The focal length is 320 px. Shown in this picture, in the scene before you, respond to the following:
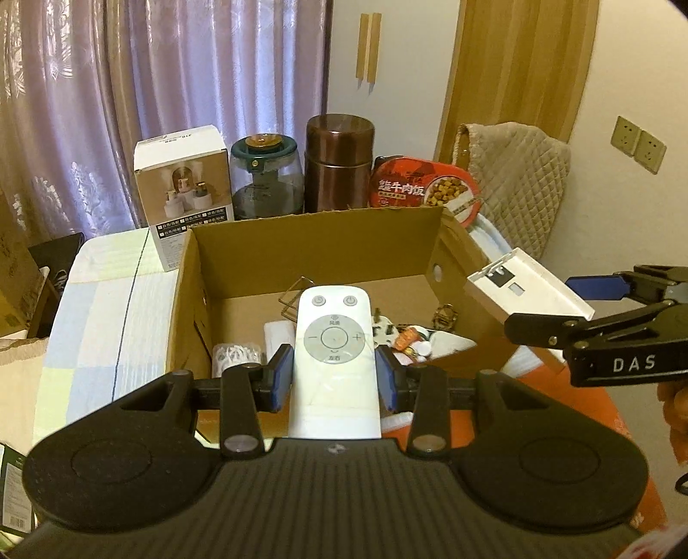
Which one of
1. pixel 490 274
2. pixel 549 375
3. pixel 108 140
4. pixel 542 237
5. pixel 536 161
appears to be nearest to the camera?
pixel 490 274

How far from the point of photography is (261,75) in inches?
41.46

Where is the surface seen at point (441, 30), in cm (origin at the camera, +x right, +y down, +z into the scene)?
(21.3, -49.0, 48.6)

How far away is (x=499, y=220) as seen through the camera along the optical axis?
0.72 meters

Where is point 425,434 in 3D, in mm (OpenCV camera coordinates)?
(20, 36, 63)

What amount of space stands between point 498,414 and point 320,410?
8.4 centimetres

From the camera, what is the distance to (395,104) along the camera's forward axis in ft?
2.40

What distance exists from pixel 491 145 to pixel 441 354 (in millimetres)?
480

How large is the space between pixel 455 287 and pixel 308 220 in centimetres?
20.9

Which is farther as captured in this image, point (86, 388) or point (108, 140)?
point (108, 140)

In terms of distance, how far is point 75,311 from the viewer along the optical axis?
379 mm

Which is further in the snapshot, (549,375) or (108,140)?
(108,140)

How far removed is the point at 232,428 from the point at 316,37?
135.4cm

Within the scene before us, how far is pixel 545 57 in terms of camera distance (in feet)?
1.66

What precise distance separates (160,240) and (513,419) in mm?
476

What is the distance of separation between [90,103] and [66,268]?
698 mm

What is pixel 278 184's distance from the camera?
0.46 m

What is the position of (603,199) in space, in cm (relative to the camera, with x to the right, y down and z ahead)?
(74.6, -20.7, 64.6)

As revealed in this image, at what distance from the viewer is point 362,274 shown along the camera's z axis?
460 millimetres

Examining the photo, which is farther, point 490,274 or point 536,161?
point 536,161

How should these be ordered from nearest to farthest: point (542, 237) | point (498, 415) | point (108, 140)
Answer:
point (498, 415)
point (542, 237)
point (108, 140)

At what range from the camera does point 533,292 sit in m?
0.20

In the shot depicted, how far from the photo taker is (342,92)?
103.2 cm
